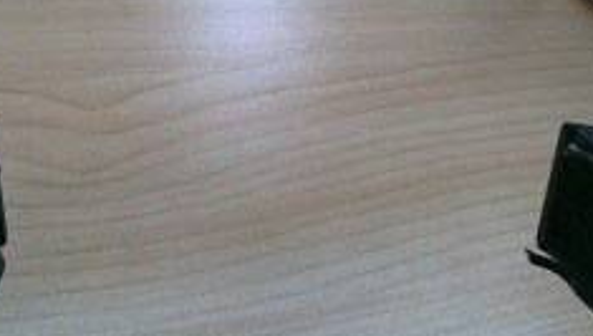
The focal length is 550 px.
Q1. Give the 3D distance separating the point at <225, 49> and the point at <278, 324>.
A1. Approximately 10.0 centimetres.

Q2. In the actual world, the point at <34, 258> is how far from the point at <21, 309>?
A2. Somewhere around 1.3 centimetres.

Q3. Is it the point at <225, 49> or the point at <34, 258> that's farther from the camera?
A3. the point at <225, 49>

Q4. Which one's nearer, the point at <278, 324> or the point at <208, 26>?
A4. The point at <278, 324>, by the look of it.

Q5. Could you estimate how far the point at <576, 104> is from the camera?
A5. The camera is 19.9 centimetres from the point at <576, 104>.

